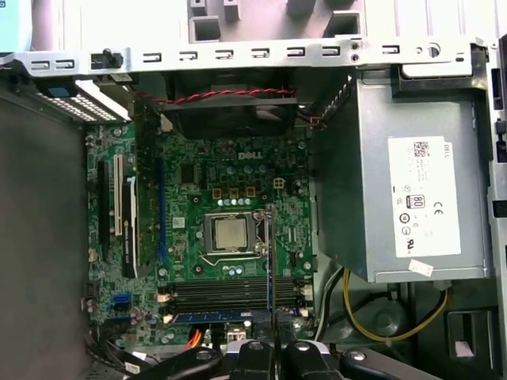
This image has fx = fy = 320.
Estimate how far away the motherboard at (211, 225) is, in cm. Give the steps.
Real size ≈ 24.2 cm
Edges: (88, 224), (311, 227)
Apparent size = sqrt((311 - 88)^2 + (227 - 224)^2) = 223 px
Depth = focal length * real size / apparent size = 320 * 24.2 / 223 = 34.7 cm
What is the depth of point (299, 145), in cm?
34.6
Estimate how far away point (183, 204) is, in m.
0.343
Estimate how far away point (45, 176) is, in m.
0.281
